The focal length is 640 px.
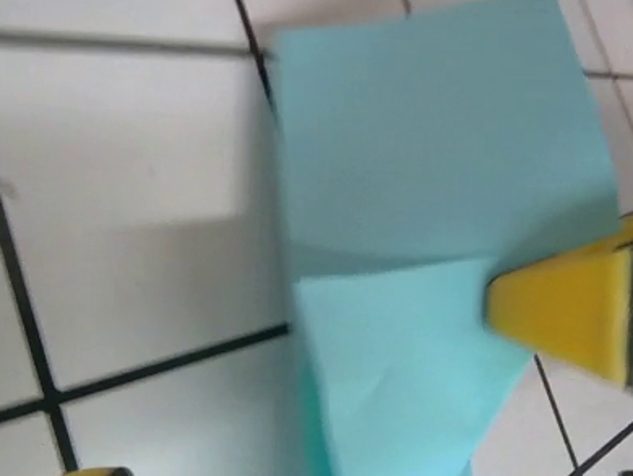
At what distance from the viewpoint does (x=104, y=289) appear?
180 millimetres

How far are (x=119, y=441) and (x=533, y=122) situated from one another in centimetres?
15.0

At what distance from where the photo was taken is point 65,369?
0.167 meters

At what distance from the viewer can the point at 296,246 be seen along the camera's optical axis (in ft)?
0.693

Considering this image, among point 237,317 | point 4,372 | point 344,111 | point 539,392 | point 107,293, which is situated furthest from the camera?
point 539,392

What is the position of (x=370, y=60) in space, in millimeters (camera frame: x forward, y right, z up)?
(227, 19, 62)

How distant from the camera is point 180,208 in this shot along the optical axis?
0.203 m

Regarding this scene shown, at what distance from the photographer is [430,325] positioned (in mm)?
172

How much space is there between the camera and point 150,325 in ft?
0.604

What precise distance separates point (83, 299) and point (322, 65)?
0.116 meters

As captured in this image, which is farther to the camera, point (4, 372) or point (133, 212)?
point (133, 212)

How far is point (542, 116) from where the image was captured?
196 millimetres

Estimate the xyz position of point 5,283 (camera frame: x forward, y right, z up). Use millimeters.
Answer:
(166, -78, -12)

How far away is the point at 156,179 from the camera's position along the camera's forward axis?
7.90 inches

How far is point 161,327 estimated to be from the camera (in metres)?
0.186

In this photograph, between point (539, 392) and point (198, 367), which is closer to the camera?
point (198, 367)

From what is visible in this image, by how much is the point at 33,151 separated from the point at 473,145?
12.8cm

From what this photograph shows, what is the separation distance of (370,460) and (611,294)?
0.239 feet

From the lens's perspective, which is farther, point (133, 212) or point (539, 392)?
point (539, 392)

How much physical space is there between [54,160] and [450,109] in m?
0.120

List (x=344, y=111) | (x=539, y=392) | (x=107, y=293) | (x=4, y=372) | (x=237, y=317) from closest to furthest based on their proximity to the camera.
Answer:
(x=4, y=372) → (x=107, y=293) → (x=237, y=317) → (x=344, y=111) → (x=539, y=392)

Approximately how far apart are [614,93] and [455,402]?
33.7 cm

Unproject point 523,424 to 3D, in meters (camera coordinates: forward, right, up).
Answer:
(0.263, 0.088, -0.079)
